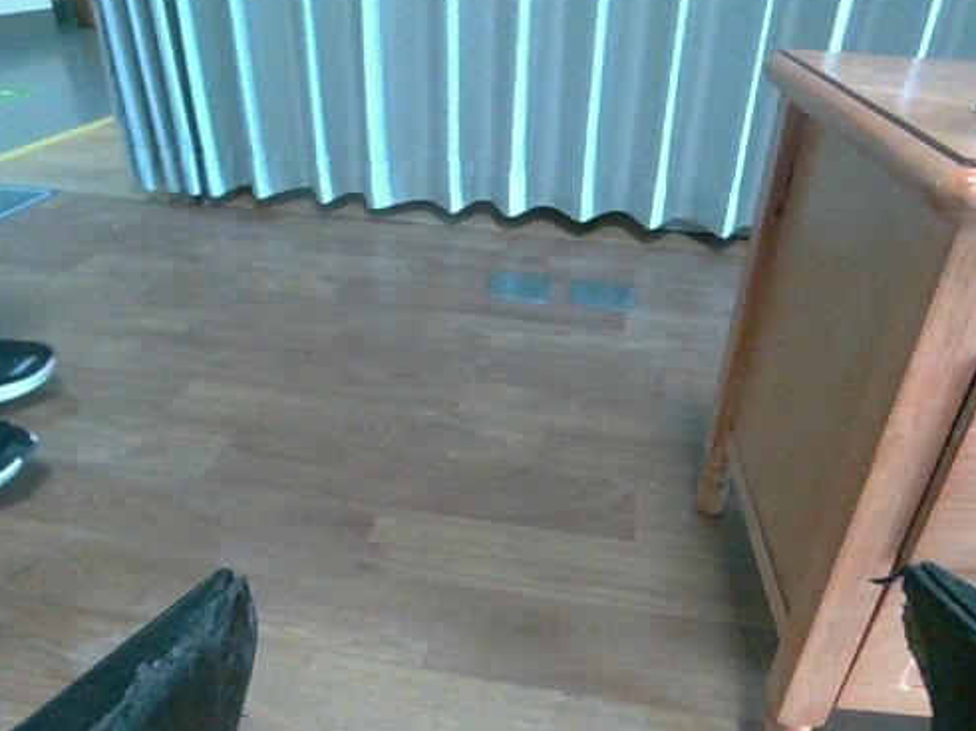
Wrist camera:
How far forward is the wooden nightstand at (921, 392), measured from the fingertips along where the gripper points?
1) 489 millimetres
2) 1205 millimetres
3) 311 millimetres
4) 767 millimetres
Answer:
3)
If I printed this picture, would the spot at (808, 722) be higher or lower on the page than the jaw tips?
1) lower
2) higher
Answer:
1)
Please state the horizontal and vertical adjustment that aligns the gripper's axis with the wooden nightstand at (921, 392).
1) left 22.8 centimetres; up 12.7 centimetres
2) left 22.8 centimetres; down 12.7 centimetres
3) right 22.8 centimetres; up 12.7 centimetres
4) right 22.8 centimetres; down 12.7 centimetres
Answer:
4)
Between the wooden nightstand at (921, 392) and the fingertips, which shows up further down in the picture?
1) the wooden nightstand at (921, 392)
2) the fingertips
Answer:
2)
